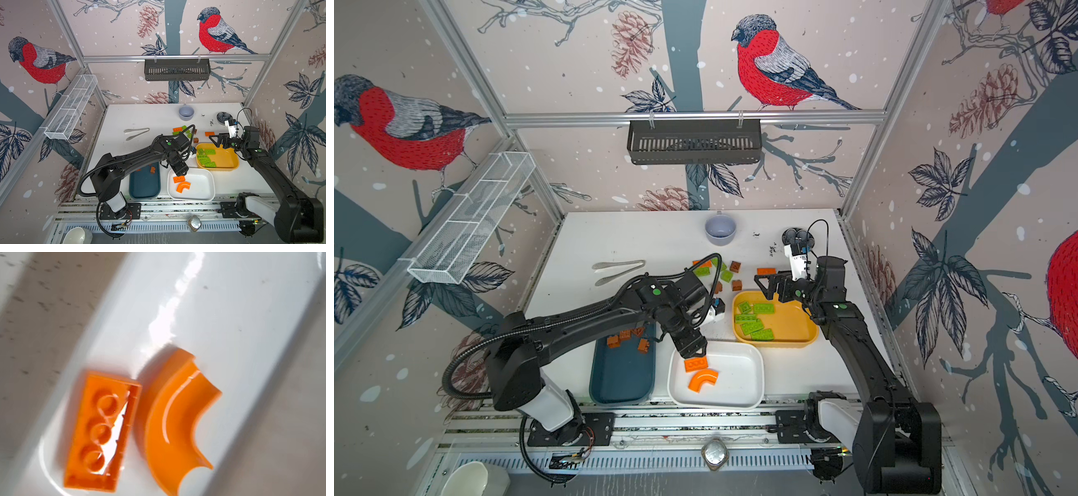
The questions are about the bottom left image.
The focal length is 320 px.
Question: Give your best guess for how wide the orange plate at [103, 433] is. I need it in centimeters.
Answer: Just about 3.3 cm.

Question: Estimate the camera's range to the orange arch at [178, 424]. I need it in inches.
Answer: Close to 7.8 in.

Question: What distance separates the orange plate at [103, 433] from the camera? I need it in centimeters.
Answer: It's 19.0 cm away.

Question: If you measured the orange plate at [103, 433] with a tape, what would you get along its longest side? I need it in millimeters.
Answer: 66 mm end to end.

